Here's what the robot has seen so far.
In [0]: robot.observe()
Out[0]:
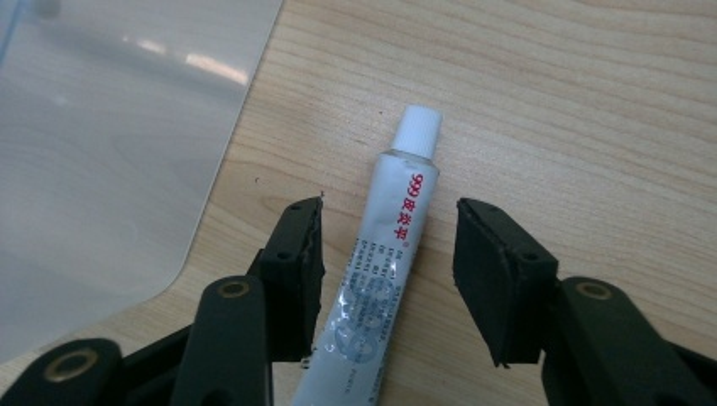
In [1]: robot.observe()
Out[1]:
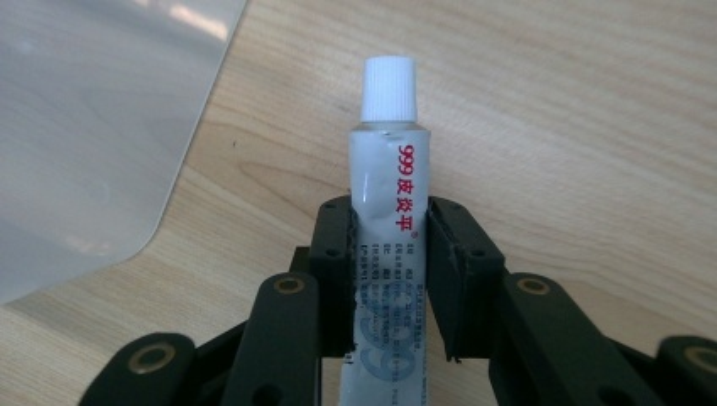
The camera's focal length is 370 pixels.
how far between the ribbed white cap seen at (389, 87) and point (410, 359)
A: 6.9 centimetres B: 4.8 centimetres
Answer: A
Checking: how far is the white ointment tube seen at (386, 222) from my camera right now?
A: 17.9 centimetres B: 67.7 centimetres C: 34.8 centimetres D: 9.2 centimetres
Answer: D
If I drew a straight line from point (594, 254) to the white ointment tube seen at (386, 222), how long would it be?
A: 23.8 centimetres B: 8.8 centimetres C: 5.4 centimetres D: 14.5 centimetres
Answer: B
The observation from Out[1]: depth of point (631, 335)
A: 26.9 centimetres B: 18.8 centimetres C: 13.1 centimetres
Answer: C
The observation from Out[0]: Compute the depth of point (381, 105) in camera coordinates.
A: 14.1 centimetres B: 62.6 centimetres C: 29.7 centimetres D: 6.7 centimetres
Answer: A
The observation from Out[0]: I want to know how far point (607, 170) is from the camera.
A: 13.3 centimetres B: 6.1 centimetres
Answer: A
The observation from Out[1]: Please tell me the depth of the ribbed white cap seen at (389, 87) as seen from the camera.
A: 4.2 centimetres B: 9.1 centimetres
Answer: B
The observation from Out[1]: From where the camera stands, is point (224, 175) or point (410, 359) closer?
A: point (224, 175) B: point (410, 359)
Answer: B
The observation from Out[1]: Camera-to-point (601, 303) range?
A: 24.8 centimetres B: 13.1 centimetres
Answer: B
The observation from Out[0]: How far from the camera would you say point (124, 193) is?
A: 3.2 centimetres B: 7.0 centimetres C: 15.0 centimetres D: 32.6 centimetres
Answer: C
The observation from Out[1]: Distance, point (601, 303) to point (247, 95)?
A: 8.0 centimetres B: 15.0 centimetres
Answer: B
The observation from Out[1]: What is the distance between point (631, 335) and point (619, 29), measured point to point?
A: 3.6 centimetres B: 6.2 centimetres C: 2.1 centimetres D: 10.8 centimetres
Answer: D
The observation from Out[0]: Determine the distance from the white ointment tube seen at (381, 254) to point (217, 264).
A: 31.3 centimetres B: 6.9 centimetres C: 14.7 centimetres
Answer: B
